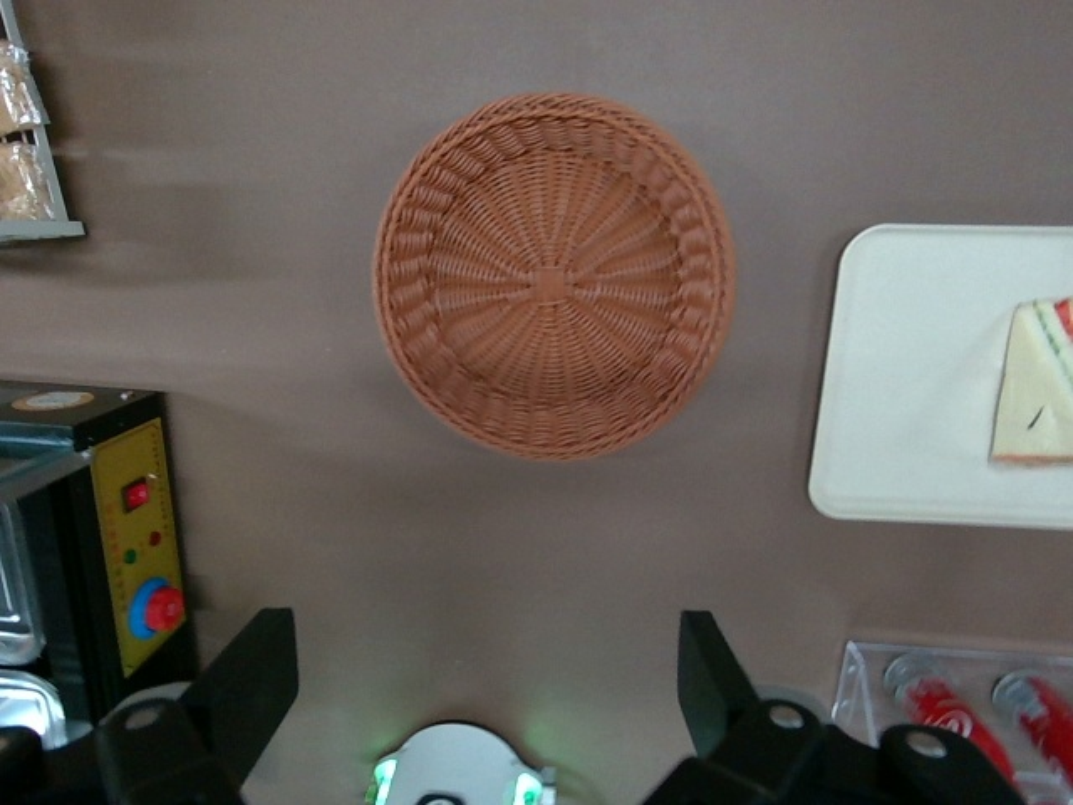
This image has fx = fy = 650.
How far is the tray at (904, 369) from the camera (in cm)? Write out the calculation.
Real size ~ 27.1 cm
Edges: (941, 522), (945, 225)
Size in pixels = sqrt((945 - 941)**2 + (522 - 225)**2) = 297 px
Depth = focal length * real size / size in pixels = 650 * 27.1 / 297 = 59.3 cm
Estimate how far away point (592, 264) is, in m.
0.558
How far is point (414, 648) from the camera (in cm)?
69.8
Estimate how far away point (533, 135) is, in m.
0.516
